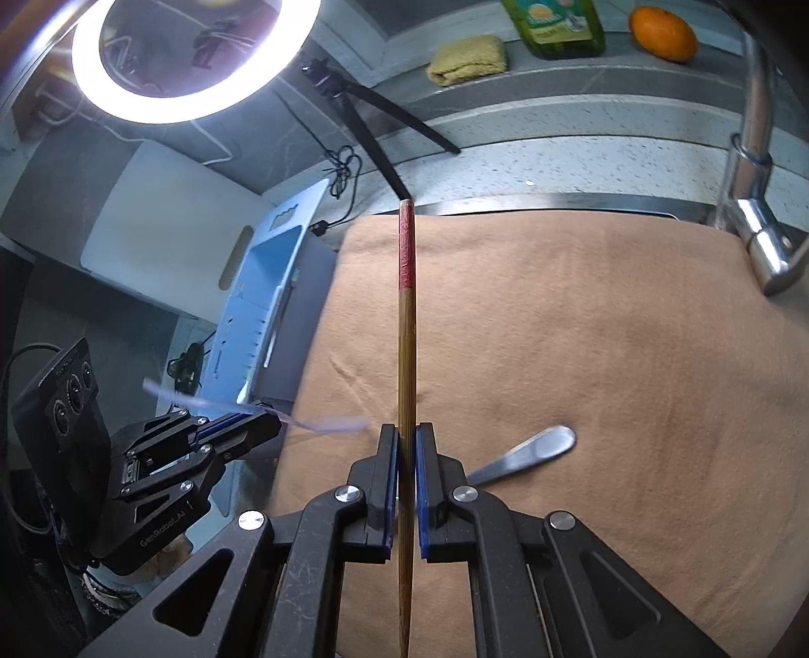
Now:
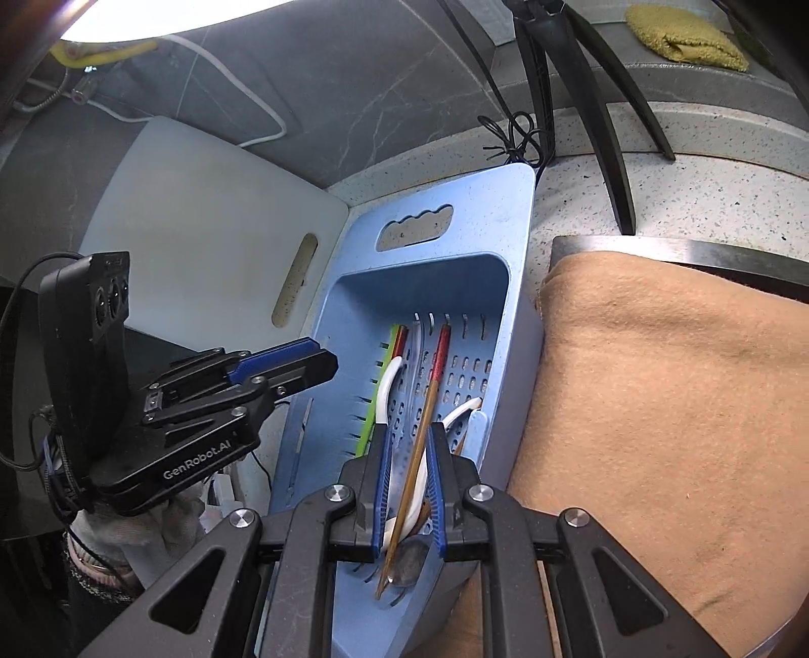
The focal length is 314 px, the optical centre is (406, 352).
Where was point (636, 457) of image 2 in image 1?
[358, 310]
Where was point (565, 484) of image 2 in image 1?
[328, 330]
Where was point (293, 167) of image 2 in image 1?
[238, 179]
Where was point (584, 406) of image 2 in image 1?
[339, 291]
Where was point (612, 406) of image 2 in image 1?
[350, 288]
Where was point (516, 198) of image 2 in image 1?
[316, 197]
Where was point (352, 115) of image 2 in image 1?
[271, 147]
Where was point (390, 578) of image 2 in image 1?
hidden
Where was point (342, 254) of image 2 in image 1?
[255, 235]
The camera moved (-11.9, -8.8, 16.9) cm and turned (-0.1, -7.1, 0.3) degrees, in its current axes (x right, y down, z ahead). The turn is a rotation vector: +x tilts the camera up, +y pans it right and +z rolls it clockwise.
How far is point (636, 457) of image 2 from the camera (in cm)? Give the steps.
Same point in image 1: (358, 310)
Lens distortion: too large to triangulate
Depth ≈ 11.4 cm
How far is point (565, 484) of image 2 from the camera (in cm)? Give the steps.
Same point in image 1: (328, 330)
Lens distortion: too large to triangulate
Depth ≈ 13.3 cm
